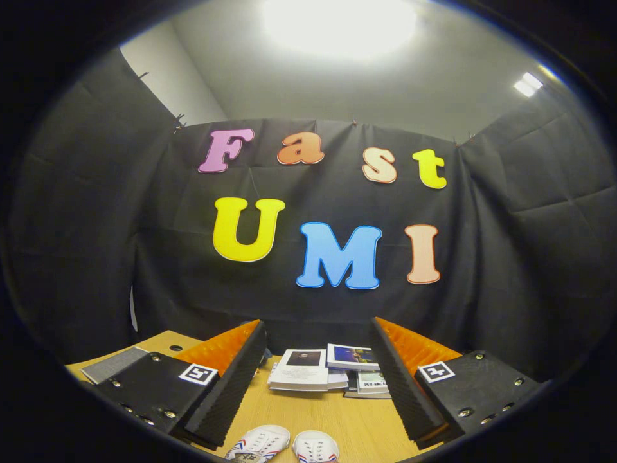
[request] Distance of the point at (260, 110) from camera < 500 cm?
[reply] Yes
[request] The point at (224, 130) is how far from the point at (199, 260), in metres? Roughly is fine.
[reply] Looks like 0.87 m.
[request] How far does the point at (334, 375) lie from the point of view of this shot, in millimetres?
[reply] The depth is 501 mm.
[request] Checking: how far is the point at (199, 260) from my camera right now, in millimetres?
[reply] Roughly 896 mm.
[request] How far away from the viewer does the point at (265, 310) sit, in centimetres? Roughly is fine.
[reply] The point at (265, 310) sits about 84 cm away.
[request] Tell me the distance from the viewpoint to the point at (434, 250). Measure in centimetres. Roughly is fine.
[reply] 85 cm or so.
